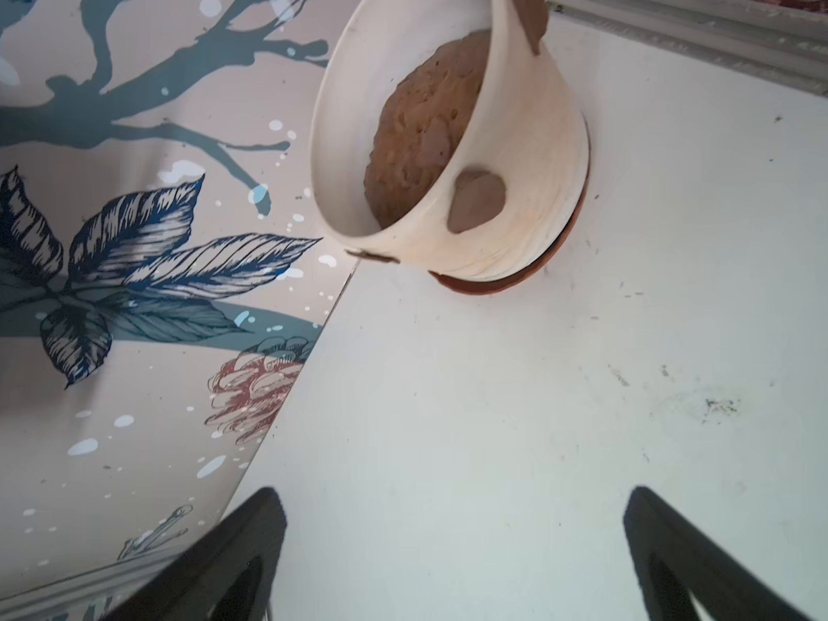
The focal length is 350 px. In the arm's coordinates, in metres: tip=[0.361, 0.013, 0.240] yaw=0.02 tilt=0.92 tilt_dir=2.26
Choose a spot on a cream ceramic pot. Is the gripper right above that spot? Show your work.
Cream ceramic pot: at (525, 138)
Where the gripper would land: (643, 431)
Offset right in the image ≈ -0.021 m
Offset up in the image ≈ 0.168 m
Image right, in the arm's axes = (cos(yaw), sin(yaw)) = (cos(0.02), sin(0.02)) = (1.000, 0.020)
Image up, in the arm's axes = (-sin(yaw), cos(yaw)) = (-0.020, 1.000)
Move = offset right × image right + offset up × image up = -0.021 × (1.000, 0.020) + 0.168 × (-0.020, 1.000) = (-0.024, 0.168) m
New position = tip + move = (0.361, 0.013) + (-0.024, 0.168) = (0.337, 0.181) m
Length of the move = √((-0.024)² + 0.168²) = 0.170 m
Lined up (within 0.02 m)? 0.170 ≥ 0.02, so no
